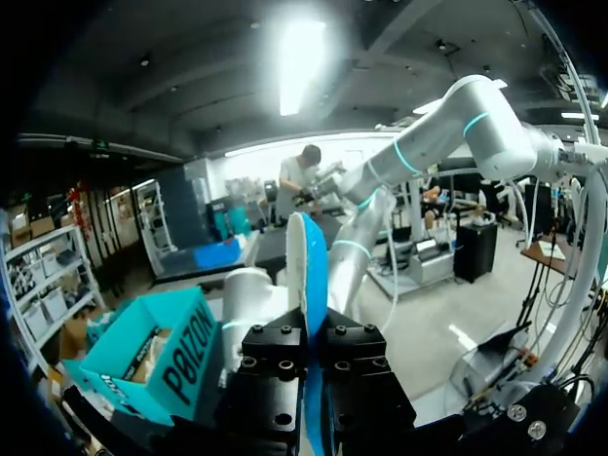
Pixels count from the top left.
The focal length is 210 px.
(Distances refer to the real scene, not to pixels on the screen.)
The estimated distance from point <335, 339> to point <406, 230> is 8 feet.
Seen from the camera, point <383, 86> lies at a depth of 10 feet.
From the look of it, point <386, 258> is 7 feet from the camera.
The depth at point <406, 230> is 7 feet.
